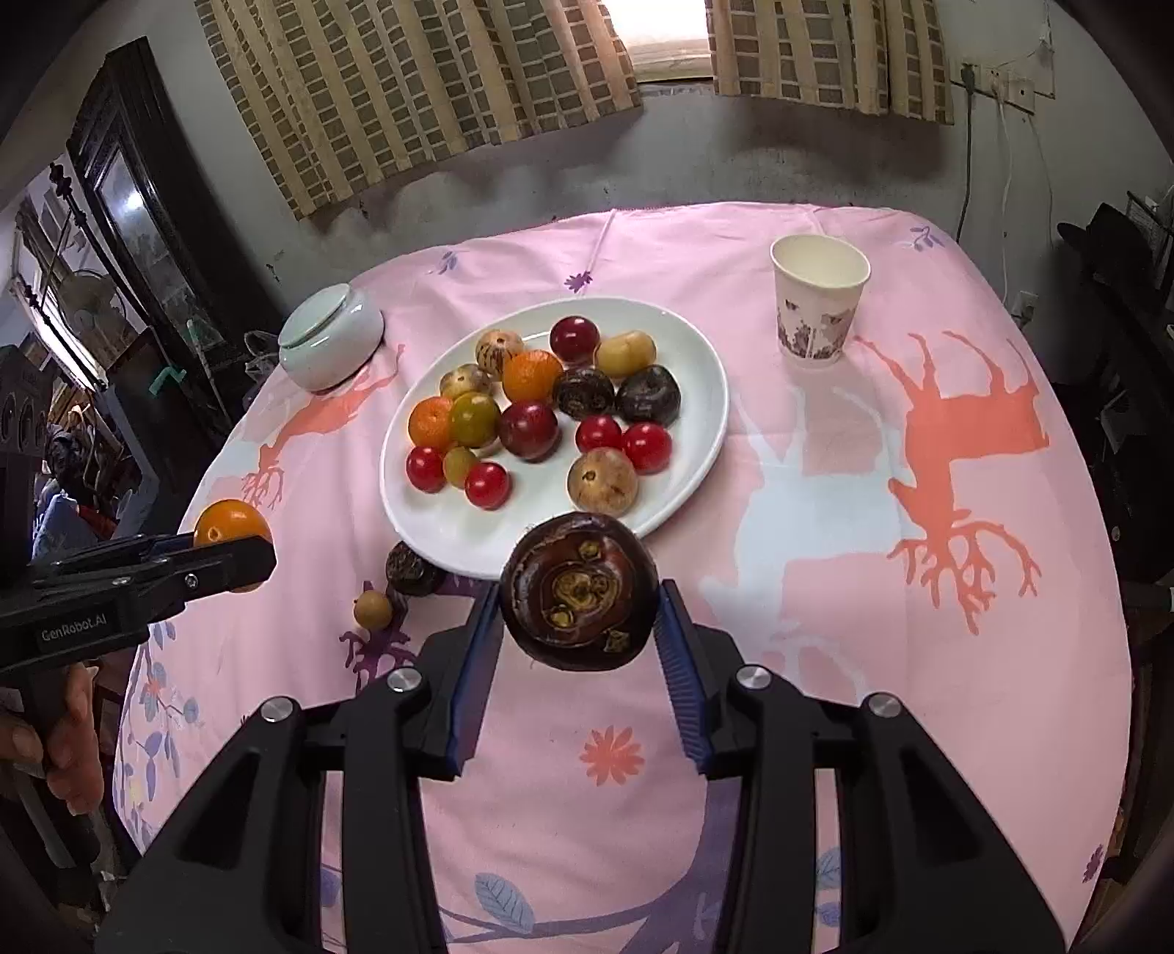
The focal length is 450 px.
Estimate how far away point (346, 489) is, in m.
0.36
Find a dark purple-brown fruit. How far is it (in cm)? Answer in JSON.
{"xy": [580, 584], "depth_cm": 11.0}
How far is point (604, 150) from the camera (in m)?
0.79
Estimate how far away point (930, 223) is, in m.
0.36
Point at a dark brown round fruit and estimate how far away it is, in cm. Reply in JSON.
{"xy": [409, 574], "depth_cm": 27.4}
